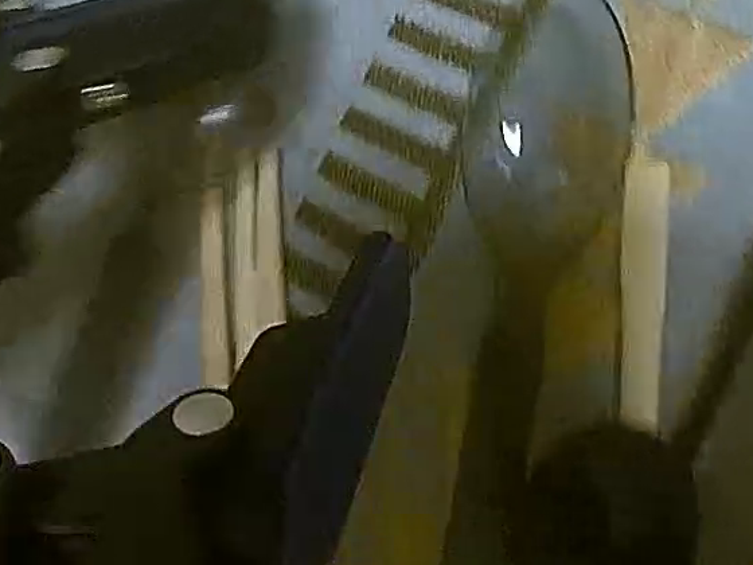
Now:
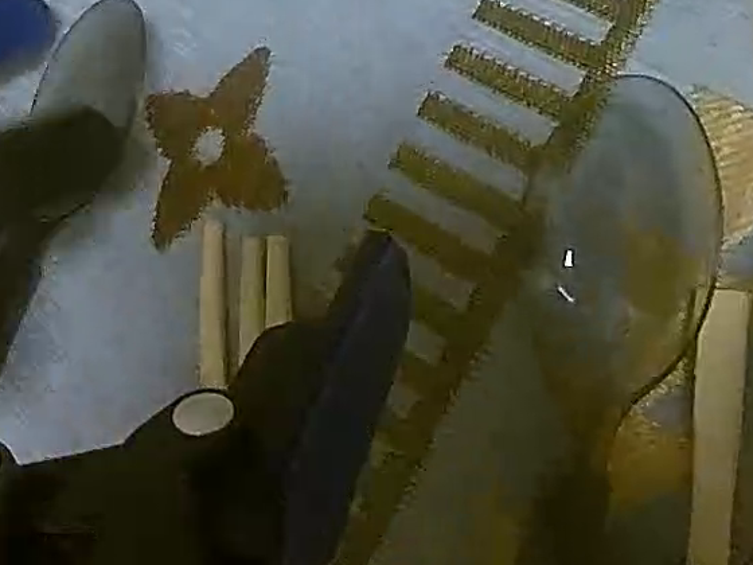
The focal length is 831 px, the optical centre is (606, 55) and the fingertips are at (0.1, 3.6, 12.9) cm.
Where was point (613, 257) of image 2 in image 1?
[546, 137]
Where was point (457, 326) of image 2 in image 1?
[418, 213]
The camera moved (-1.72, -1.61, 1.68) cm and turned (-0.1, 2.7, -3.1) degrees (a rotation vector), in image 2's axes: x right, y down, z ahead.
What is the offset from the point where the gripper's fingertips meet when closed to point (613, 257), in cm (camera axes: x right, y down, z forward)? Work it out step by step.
Same point in image 1: (546, 137)
Lens distortion: small
Without the rotation = (546, 137) rotated by (0.1, -2.7, 3.1) degrees = (502, 131)
Disparity in y = 131 − 257 = -126 px
Pixels from centre = 131 − 55 = 76 px
Depth = (focal length × move down − pixels from centre × move ahead) ÷ disparity = (831 × (-1.61) − 76 × 1.68) ÷ (-126) = (-1337.91 − 127.68) ÷ (-126) = -1465.59 ÷ (-126) = 11.6 cm
Right of the camera = (x − centre x) × depth ÷ focal length = (613 − 606) × 11.6 ÷ 831 = 0.1 cm
Down from the camera = (y − centre y) × depth ÷ focal length = (257 − 55) × 11.6 ÷ 831 = 2.8 cm
Offset = (right, down, depth) − fingertips = (0.1, 2.8, 11.6) − (0.1, 3.6, 12.9) = (0.0, -0.8, -1.3) cm
Between the fingers? maybe
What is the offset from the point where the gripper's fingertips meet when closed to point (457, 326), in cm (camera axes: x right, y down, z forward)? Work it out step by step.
Same point in image 1: (418, 213)
Lens distortion: large, but it has little effect on this depth
Without the rotation = (418, 213) rotated by (0.1, -2.7, 3.1) degrees = (368, 202)
Disparity in y = 202 − 326 = -124 px
Pixels from centre = 202 − 55 = 147 px
Depth = (focal length × move down − pixels from centre × move ahead) ÷ disparity = (831 × (-1.61) − 147 × 1.68) ÷ (-124) = (-1337.91 − 246.96) ÷ (-124) = -1584.87 ÷ (-124) = 12.8 cm
Right of the camera ≈ -2.4 cm
Down from the camera ≈ 4.4 cm
Offset = (right, down, depth) − fingertips = (-2.4, 4.4, 12.8) − (0.1, 3.6, 12.9) = (-2.5, 0.8, -0.1) cm
Between the fingers? maybe
